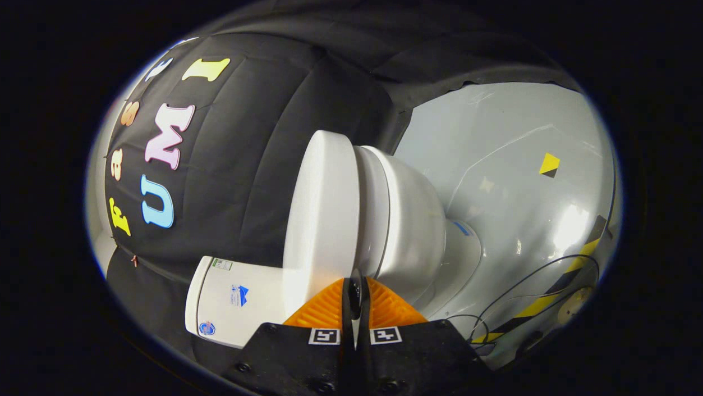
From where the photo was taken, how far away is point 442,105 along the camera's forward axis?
48.6cm

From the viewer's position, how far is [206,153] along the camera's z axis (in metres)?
0.576

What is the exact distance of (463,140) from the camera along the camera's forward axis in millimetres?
380

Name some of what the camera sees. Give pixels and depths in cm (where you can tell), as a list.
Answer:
- small yellow marker [548, 163]
- tank [233, 302]: 28.6 cm
- glossy grey floor [513, 181]: 22.8 cm
- yellow-and-black striped tape [551, 297]

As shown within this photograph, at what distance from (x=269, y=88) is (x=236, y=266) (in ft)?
2.379

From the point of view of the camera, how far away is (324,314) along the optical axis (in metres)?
0.084

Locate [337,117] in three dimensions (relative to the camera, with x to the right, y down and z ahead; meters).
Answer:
(-0.058, -0.376, 0.678)

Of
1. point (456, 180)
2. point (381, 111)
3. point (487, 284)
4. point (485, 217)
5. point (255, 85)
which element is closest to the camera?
point (487, 284)

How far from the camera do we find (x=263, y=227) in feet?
2.558

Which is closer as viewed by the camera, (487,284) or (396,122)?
(487,284)

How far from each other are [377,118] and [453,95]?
1.198 feet

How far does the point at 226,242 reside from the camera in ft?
2.474

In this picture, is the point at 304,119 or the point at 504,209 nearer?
the point at 504,209

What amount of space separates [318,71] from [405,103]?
1.383ft

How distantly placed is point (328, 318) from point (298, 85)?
79.4 centimetres

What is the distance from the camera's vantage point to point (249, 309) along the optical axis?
29.1 cm

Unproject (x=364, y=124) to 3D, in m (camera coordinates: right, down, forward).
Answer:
(0.055, -0.356, 0.725)

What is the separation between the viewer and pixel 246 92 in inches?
20.69
